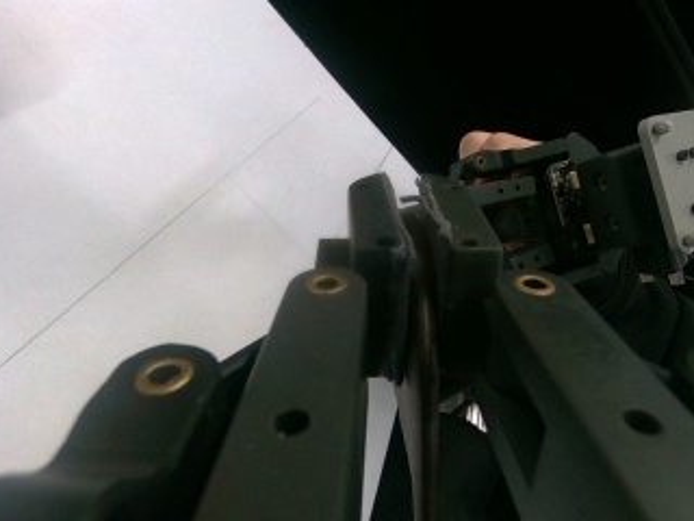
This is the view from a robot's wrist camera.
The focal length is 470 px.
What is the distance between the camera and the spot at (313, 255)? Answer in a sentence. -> From the viewpoint of this photo, the spot at (313, 255) is 356 mm away.
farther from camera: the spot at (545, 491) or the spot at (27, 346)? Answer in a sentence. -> Given the spot at (545, 491) and the spot at (27, 346), the farther one from the lens is the spot at (27, 346).
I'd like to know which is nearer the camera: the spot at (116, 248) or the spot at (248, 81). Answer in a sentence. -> Out of the spot at (116, 248) and the spot at (248, 81), closest to the camera is the spot at (116, 248).
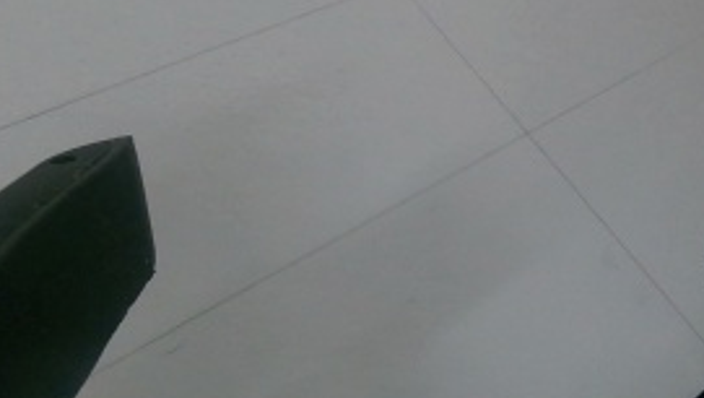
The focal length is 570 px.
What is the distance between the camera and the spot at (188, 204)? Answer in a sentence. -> From the viewpoint of this photo, the spot at (188, 204) is 192 mm away.
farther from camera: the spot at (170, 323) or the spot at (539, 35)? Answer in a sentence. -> Given the spot at (170, 323) and the spot at (539, 35), the farther one from the lens is the spot at (539, 35).
